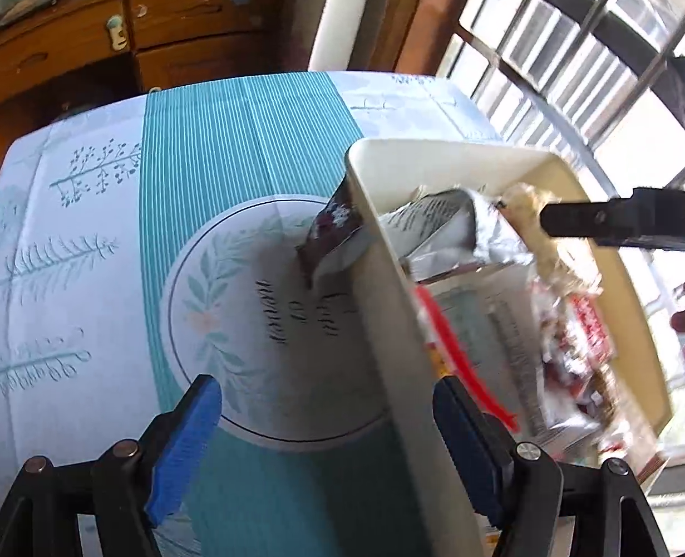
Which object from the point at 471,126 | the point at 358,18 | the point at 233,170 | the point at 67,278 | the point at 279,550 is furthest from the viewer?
the point at 358,18

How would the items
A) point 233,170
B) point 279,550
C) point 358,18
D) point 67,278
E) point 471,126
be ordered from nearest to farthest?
1. point 279,550
2. point 67,278
3. point 233,170
4. point 471,126
5. point 358,18

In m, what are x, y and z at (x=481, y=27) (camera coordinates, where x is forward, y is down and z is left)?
(0.473, -0.467, -0.265)

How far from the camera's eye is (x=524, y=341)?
200 mm

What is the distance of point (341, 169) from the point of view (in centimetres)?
32.1

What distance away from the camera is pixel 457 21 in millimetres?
492

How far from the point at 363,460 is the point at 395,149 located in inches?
8.61

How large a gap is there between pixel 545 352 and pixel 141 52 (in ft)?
2.94

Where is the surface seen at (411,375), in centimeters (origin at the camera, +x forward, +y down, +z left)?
(18.3, 5.4, -3.9)

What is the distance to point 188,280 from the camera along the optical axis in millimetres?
240

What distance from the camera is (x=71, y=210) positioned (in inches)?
9.50

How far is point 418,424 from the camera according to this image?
184 mm

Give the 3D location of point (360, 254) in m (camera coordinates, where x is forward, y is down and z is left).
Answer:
(0.208, -0.015, -0.011)

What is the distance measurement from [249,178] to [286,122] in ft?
0.30

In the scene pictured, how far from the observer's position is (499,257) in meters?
0.21

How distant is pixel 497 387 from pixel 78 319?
30.4 cm

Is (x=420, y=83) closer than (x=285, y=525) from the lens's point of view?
No

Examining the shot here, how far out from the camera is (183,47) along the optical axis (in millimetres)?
600

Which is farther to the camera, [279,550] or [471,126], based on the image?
[471,126]

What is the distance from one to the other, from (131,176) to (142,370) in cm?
18.4

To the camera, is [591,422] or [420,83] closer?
[591,422]

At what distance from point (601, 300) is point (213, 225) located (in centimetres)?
36.8

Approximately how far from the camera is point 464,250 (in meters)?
0.20
